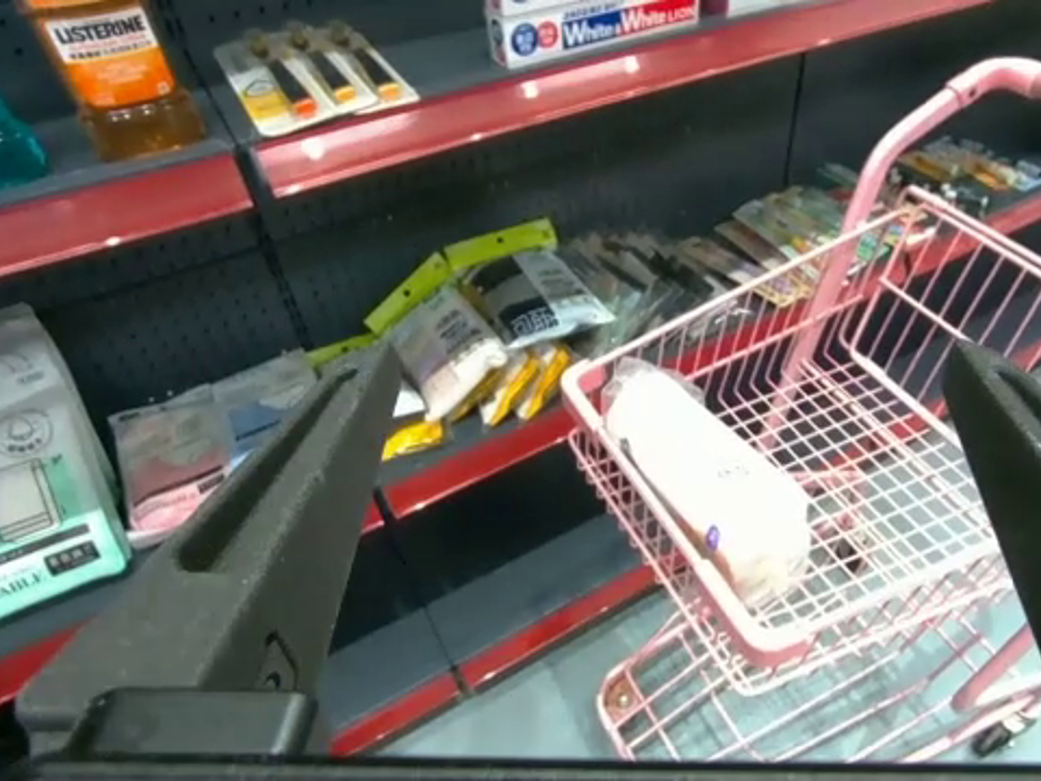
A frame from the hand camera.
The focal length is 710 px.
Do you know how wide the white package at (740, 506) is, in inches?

3.0 in

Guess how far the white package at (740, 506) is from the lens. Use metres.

0.499 m

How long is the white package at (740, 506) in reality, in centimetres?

22.8 cm

